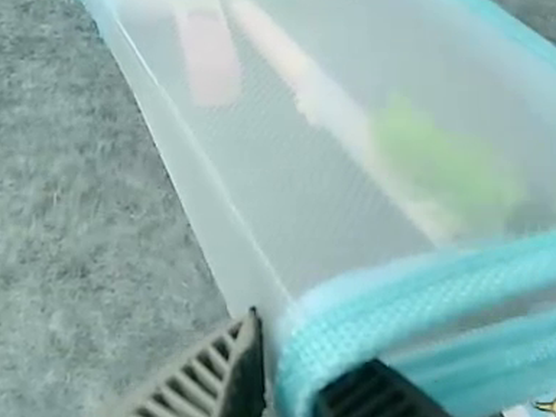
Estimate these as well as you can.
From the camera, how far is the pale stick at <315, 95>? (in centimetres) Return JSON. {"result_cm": 20.3}
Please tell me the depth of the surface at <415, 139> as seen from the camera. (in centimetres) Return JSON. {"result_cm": 19.4}
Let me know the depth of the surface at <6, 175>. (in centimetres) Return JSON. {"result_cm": 19.5}
